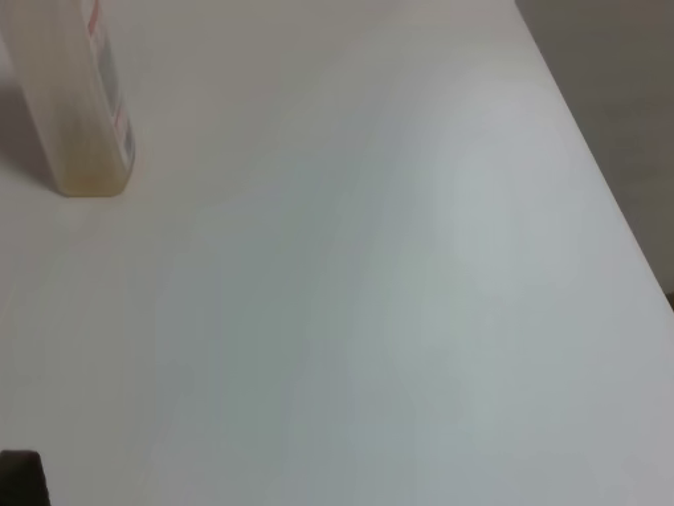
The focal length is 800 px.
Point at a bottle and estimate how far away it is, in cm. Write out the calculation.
Pixel: (69, 97)
Opposite edges: (27, 104), (118, 82)
Size in the image = sqrt((118 - 27)^2 + (104 - 82)^2) = 94 px
Real size ≈ 5.2 cm
Depth = focal length * real size / size in the image = 800 * 5.2 / 94 = 44.3 cm
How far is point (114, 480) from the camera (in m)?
0.357
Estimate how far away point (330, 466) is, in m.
0.368
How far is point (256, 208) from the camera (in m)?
0.479
